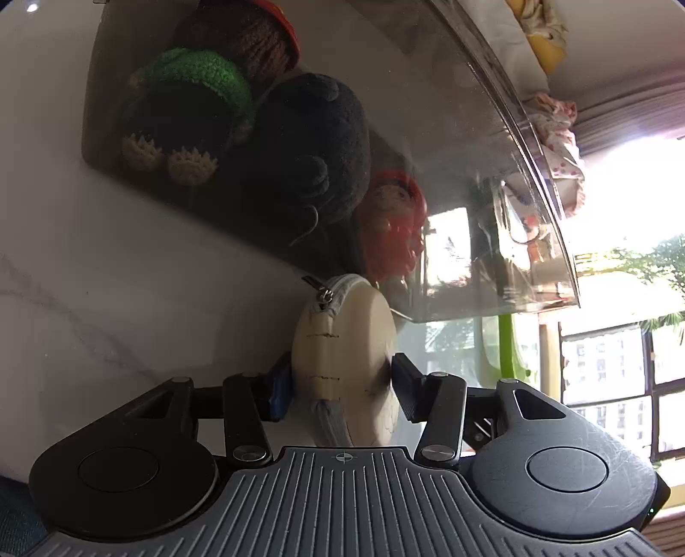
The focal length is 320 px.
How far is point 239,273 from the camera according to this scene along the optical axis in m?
0.20

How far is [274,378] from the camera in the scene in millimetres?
108

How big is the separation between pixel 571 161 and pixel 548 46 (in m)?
0.71

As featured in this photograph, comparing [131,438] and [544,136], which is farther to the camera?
[544,136]

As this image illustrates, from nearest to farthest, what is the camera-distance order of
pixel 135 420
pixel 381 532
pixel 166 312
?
pixel 381 532
pixel 135 420
pixel 166 312

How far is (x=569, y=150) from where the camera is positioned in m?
1.11

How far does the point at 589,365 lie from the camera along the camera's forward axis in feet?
7.52

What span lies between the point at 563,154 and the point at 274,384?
1559 mm

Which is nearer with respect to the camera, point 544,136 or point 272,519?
point 272,519

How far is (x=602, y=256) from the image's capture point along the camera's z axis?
2155mm

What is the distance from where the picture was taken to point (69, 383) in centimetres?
11.4

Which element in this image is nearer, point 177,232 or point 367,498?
point 367,498

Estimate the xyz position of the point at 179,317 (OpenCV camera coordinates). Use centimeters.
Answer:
(-9.1, 1.8, 16.7)

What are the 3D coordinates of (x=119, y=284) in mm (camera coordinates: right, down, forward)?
(-118, 0, 144)

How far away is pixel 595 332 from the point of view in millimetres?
2281

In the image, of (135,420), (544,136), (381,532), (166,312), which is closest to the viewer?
(381,532)

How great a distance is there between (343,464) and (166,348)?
0.446 ft

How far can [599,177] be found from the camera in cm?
154.3

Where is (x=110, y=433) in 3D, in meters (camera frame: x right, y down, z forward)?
(-0.055, 0.036, 0.057)

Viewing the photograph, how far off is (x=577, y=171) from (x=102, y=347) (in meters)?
1.61

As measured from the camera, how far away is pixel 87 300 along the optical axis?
0.425ft

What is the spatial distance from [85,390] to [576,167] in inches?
63.71

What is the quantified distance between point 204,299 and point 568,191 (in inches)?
64.22
